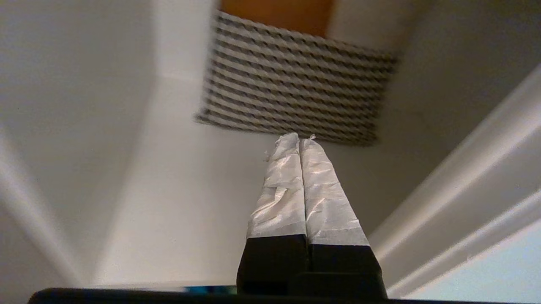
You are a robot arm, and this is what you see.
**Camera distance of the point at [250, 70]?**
Maybe 638mm.

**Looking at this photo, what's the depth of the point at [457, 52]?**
I'd estimate 769mm.

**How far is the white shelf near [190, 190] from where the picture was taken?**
That's 502mm.

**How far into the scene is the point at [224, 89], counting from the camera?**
The camera is 659mm from the point at [224, 89].

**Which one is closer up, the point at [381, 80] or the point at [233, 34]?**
The point at [233, 34], by the look of it.

